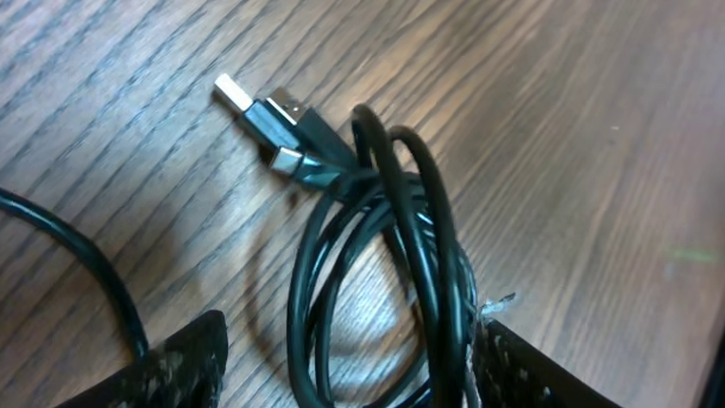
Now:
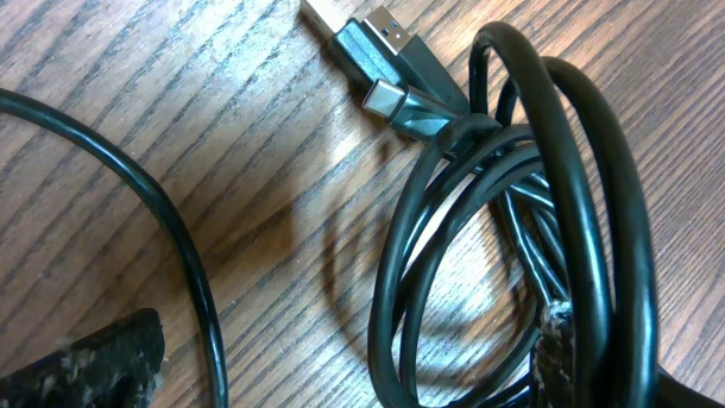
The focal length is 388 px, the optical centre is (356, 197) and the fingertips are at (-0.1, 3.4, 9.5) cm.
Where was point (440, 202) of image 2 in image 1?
[336, 238]
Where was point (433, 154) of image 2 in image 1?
[325, 201]
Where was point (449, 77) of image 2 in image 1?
[340, 139]
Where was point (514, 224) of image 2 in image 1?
[403, 251]
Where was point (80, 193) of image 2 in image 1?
[7, 261]
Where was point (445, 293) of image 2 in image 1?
[355, 315]
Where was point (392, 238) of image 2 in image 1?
[298, 271]
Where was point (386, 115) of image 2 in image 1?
[289, 173]
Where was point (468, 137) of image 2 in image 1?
[357, 185]
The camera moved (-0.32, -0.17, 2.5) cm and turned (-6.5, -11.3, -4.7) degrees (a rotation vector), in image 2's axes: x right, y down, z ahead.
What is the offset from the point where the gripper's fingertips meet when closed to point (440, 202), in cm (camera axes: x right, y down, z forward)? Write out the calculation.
Match in image 1: (336, 238)
Lens distortion: small
Corrected for the turn = (336, 238) rotated by (6.5, 11.3, 4.7) degrees = (411, 195)
Parallax in x = 411 - 440 = -29 px
Pixels from centre = 411 - 356 = 55 px
Depth = (focal length * move right - pixels from centre * move ahead) / parallax = (388 * (-0.32) - 55 * 2.5) / (-29) = (-124.16 - 137.5) / (-29) = -261.66 / (-29) = 9.0 cm
Right of the camera = (x - centre x) * depth / focal length = (440 - 356) * 9.0 / 388 = 1.9 cm
Down from the camera = (y - centre y) * depth / focal length = (202 - 197) * 9.0 / 388 = 0.1 cm
From the fingertips = (right, down, depth) - fingertips = (1.9, 0.1, 9.0) - (-0.1, 3.4, 9.5) = (2.0, -3.3, -0.5) cm
Between the fingers? no
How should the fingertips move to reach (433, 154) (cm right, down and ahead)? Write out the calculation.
Match in image 1: (325, 201)
Lens distortion: small
Corrected for the turn = (325, 201) rotated by (6.5, 11.3, 4.7) degrees = (403, 157)
Parallax in x = 403 - 433 = -30 px
Pixels from centre = 403 - 356 = 47 px
Depth = (focal length * move right - pixels from centre * move ahead) / parallax = (388 * (-0.32) - 47 * 2.5) / (-30) = (-124.16 - 117.5) / (-30) = -241.66 / (-30) = 8.1 cm
Right of the camera = (x - centre x) * depth / focal length = (433 - 356) * 8.1 / 388 = 1.6 cm
Down from the camera = (y - centre y) * depth / focal length = (154 - 197) * 8.1 / 388 = -0.9 cm
From the fingertips = (right, down, depth) - fingertips = (1.6, -0.9, 8.1) - (-0.1, 3.4, 9.5) = (1.7, -4.3, -1.4) cm
Between the fingers? no
